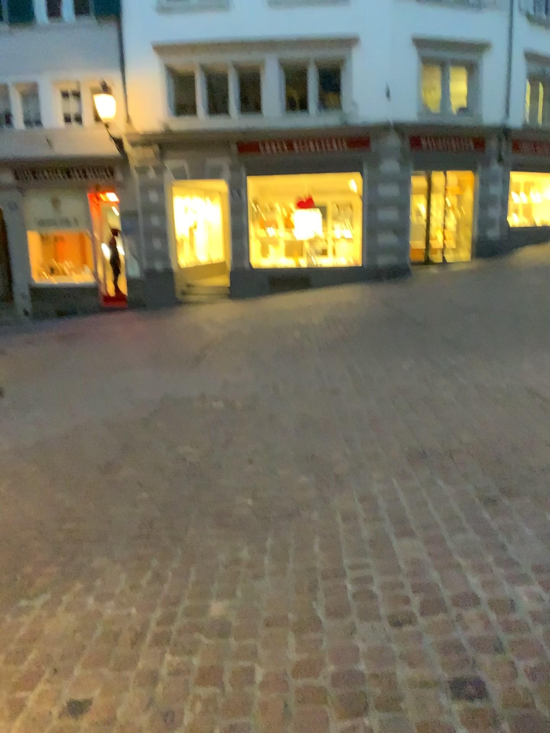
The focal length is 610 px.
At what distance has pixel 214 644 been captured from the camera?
6.67 feet

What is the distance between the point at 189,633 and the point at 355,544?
0.78m

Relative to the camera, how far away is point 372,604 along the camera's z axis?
2.10 meters

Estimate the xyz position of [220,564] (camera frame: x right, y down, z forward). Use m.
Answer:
(-0.22, 0.87, 2.55)

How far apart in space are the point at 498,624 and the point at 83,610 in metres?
1.52

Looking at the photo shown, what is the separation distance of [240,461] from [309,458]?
0.44 metres

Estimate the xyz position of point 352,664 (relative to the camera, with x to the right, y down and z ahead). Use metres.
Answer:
(0.24, 0.92, 1.83)

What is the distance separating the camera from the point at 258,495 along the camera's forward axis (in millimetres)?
3189

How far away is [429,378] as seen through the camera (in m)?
4.98

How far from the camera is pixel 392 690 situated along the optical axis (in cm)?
171

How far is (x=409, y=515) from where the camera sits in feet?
8.87

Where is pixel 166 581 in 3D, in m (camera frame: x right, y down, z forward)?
(-0.44, 0.91, 2.48)

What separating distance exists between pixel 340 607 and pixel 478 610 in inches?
18.0

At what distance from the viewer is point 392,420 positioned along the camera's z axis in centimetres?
407

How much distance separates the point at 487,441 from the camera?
11.4 ft

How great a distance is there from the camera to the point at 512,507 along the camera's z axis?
2.64m

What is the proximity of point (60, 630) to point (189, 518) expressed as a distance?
90 centimetres
